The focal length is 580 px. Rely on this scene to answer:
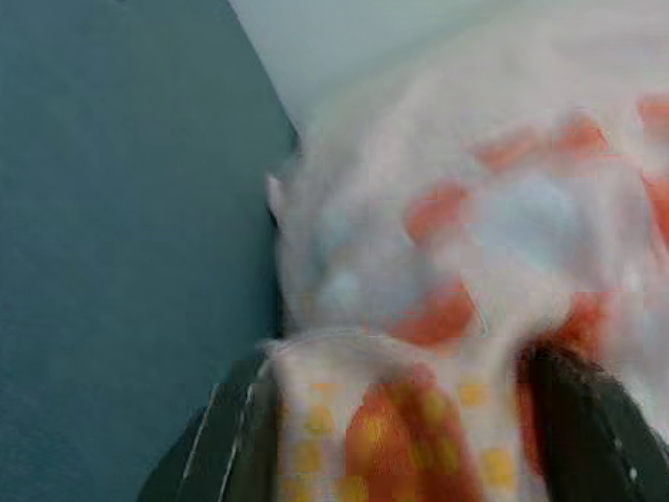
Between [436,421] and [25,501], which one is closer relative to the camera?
[436,421]

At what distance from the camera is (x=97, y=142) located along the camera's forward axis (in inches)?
10.24

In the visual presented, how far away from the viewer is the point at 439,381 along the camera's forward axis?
0.093 m

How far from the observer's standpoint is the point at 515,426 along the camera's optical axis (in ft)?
0.290

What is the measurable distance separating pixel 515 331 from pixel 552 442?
0.064ft

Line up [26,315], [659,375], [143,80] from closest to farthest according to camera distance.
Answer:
[659,375], [26,315], [143,80]

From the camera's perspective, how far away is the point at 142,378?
0.215 metres

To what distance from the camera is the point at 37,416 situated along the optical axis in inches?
6.48

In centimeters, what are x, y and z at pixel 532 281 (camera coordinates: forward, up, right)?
(10.6, -0.6, 3.7)

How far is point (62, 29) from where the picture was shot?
0.275 meters

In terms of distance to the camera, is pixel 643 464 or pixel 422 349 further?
pixel 422 349

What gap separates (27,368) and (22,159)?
7.8cm

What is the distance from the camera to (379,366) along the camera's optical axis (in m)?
0.099

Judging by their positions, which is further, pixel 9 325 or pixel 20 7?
pixel 20 7

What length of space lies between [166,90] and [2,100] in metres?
0.162

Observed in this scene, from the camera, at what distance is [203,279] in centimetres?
29.4

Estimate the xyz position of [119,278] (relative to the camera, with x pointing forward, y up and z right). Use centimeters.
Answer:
(23.0, -1.1, -8.2)

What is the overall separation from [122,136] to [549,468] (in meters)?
0.252

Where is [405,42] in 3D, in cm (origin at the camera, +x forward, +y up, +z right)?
(88.5, 31.5, 10.8)

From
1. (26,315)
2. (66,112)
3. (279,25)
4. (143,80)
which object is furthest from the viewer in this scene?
(279,25)

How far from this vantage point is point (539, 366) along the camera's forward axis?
0.093m

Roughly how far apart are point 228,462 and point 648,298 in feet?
0.270

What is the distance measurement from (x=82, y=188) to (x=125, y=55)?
0.425 ft
